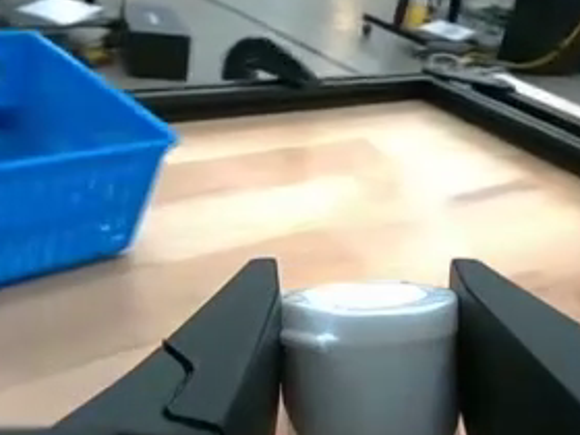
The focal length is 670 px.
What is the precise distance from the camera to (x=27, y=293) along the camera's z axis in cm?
25.3

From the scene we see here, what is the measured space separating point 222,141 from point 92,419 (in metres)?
0.356

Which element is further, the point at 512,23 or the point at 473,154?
the point at 512,23

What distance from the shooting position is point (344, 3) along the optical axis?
4.993 m

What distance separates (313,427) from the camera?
0.292 ft

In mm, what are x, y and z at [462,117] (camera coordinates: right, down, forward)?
(139, -81, 530)

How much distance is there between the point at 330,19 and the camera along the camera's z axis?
457.8 cm

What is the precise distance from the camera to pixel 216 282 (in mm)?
280

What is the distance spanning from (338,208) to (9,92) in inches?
7.26

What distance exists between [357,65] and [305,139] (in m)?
3.437

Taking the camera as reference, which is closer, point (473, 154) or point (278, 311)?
point (278, 311)

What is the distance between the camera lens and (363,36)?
14.196 feet

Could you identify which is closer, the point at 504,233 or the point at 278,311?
the point at 278,311

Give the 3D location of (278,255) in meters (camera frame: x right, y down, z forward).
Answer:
(-0.005, 0.017, 0.306)

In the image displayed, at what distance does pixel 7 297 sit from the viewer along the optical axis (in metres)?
0.249

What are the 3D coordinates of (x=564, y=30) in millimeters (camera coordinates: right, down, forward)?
(1753, -1195, 4153)

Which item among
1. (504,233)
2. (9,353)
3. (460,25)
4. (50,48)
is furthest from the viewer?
(460,25)

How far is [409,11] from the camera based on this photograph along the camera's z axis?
4.419 m

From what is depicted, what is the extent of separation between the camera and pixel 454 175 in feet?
1.387

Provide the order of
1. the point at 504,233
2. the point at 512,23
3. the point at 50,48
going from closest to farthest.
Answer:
the point at 50,48, the point at 504,233, the point at 512,23

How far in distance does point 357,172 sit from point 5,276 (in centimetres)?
21.4

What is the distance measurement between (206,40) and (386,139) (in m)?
3.334

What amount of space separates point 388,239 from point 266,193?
0.070 meters
